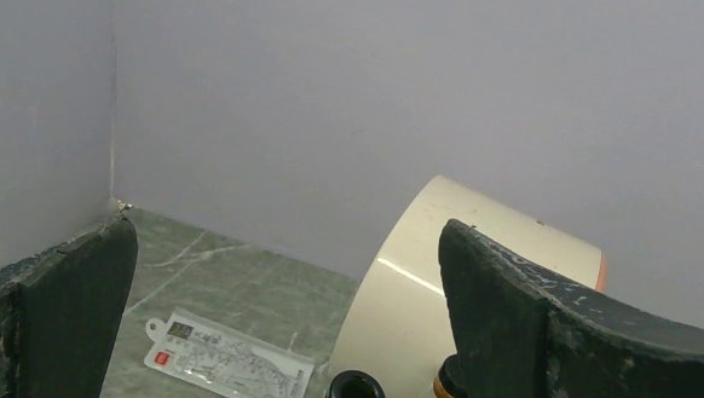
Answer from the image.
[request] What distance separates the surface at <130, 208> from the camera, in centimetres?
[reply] 73.5 centimetres.
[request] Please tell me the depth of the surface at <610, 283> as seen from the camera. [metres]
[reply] 0.683 metres.
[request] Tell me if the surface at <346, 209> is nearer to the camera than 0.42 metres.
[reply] No.
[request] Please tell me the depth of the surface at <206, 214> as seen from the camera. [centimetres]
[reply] 73.6 centimetres.
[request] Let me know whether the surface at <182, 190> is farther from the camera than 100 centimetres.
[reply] No.
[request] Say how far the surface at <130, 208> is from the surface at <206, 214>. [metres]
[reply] 0.114 metres.
